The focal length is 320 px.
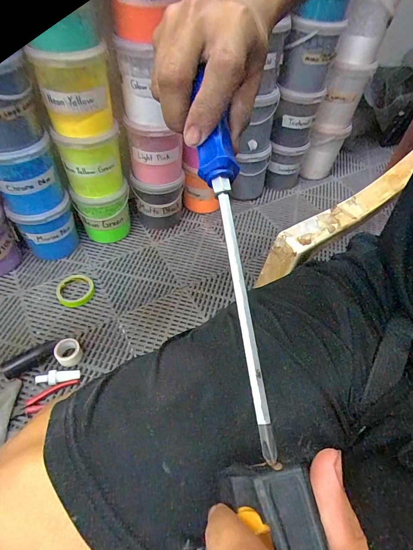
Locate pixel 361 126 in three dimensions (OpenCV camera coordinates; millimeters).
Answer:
(634, -611, 1328)

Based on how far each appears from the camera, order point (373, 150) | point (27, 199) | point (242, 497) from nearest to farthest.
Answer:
point (242, 497)
point (27, 199)
point (373, 150)

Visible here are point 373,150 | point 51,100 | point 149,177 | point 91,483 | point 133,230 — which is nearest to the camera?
point 91,483

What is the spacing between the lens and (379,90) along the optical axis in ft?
4.120

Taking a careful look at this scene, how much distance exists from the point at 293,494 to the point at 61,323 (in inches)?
31.18

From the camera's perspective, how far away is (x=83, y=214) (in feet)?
2.985

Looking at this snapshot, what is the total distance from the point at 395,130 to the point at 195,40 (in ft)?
4.917

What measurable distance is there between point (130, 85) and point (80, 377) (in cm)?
67.7

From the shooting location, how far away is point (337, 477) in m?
0.141

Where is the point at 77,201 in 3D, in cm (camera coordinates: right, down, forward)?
(-35.1, -19.9, 87.9)

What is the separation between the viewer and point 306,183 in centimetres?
123.4

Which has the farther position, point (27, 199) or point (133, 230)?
point (133, 230)

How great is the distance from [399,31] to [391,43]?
0.036 meters

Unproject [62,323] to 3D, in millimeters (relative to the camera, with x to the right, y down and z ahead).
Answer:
(-365, 123, 820)

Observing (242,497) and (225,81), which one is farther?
(225,81)

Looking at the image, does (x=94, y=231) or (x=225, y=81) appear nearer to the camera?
(x=225, y=81)

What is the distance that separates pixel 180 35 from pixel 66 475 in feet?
0.856

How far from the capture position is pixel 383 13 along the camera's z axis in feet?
2.892

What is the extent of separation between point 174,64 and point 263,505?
233 millimetres

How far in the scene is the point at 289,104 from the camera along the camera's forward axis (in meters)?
0.952

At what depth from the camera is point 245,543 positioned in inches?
4.80

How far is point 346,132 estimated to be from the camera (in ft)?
3.738

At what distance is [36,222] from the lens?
2.793 ft
